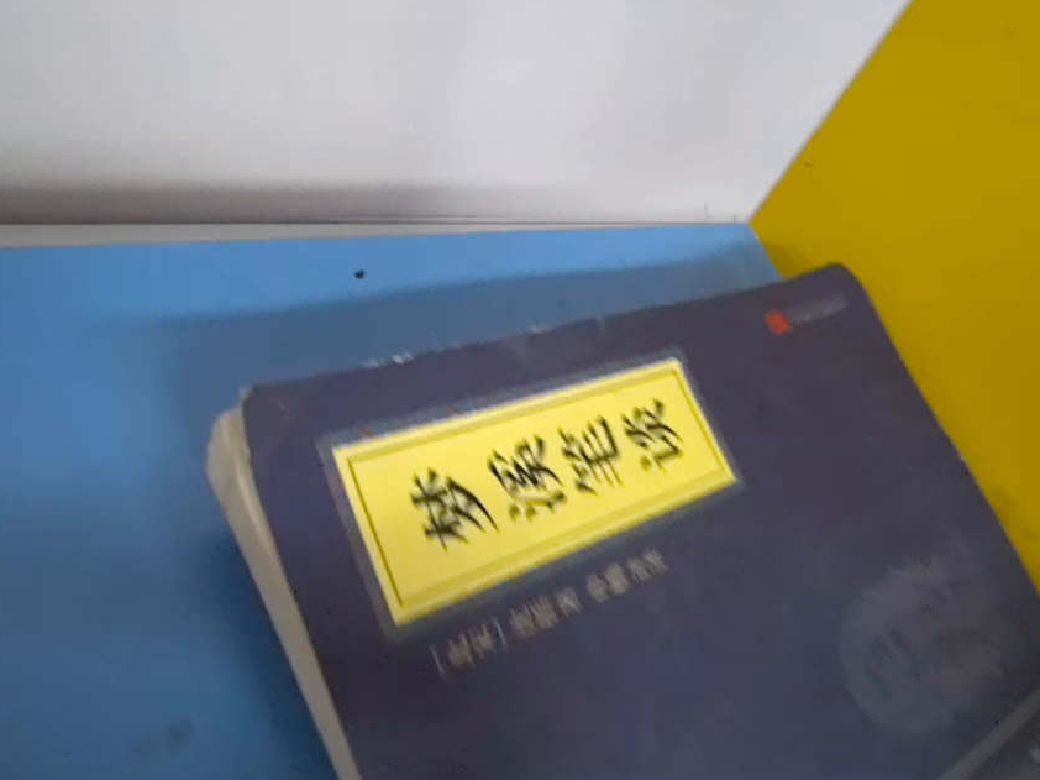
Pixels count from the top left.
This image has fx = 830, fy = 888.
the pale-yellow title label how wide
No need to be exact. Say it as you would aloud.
thirty millimetres
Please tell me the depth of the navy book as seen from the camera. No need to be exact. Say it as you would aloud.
one hundred sixty-four millimetres
